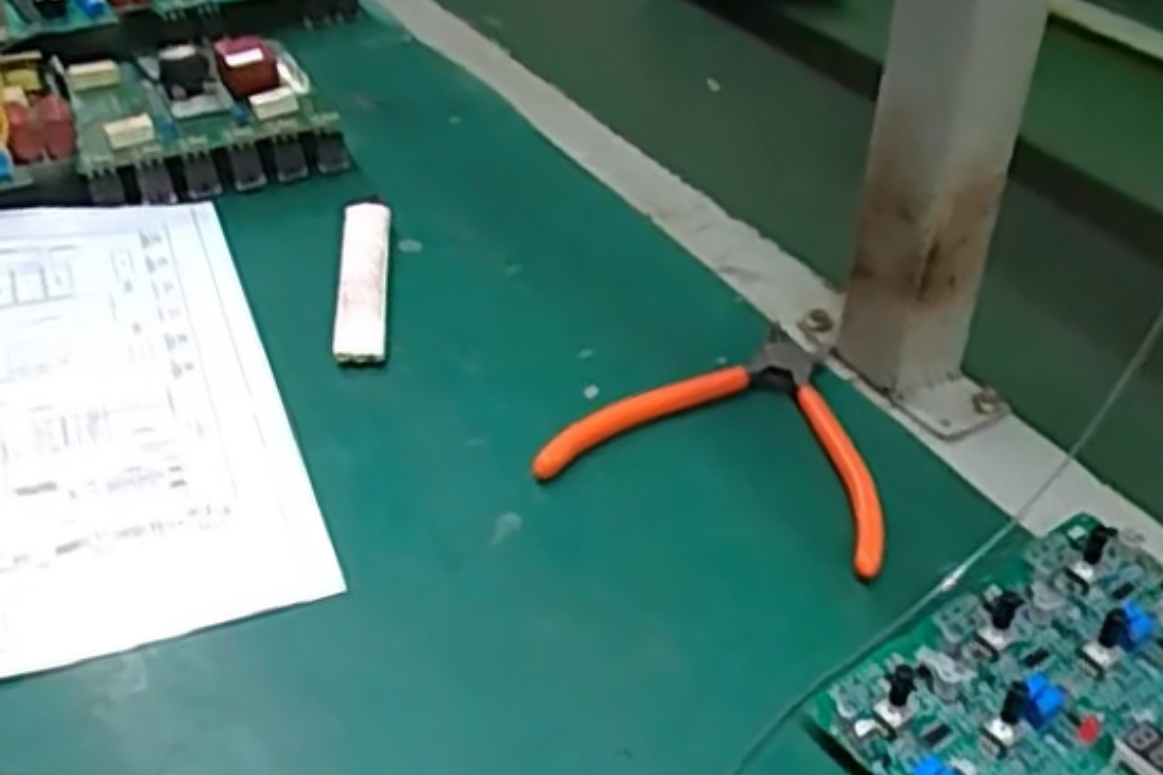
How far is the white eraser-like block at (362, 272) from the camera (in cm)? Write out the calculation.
Endpoints: (366, 201), (358, 363)
Real size ≈ 7.4 cm
Apparent size = √((366 - 358)² + (363 - 201)²) = 162 px
Focal length ≈ 1270 px
Distance = focal length × real size / apparent size = 1270 × 7.4 / 162 = 58.0 cm
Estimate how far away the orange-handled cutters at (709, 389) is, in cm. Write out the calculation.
Endpoints: (537, 451), (885, 557)
Real size ≈ 14.8 cm
Apparent size = √((885 - 537)² + (557 - 451)²) = 364 px
Distance = focal length × real size / apparent size = 1270 × 14.8 / 364 = 51.6 cm
